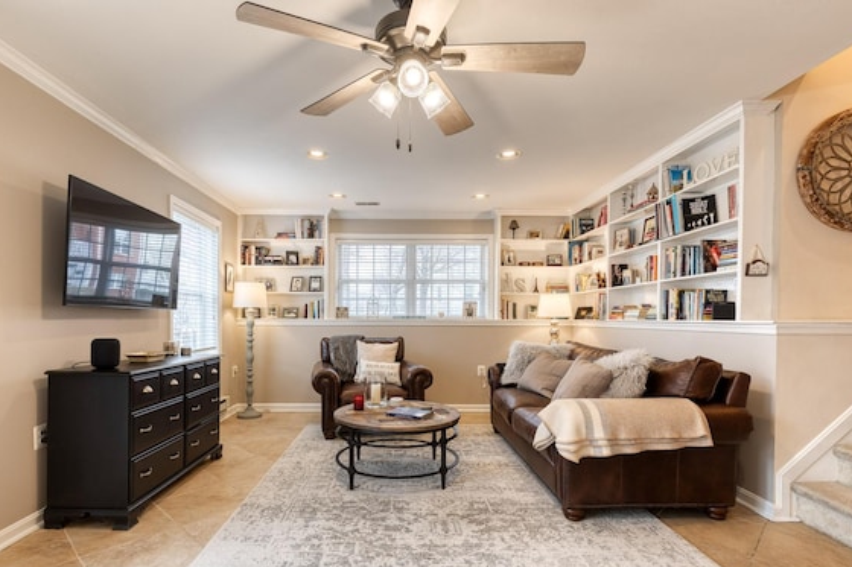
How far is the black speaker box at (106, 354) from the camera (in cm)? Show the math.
Endpoints: (105, 338), (105, 370)
True span ≈ 18.7 cm
Apparent span = 370 - 338 = 32 px
Focal length ≈ 440 px
Distance from the camera = focal length * true span / apparent span = 440 * 18.7 / 32 = 257.1 cm
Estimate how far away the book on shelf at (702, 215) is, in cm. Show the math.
Endpoints: (682, 215), (717, 210)
True span ≈ 26.0 cm
Apparent span = sqrt((717 - 682)^2 + (215 - 210)^2) = 35 px
Distance from the camera = focal length * true span / apparent span = 440 * 26.0 / 35 = 326.9 cm
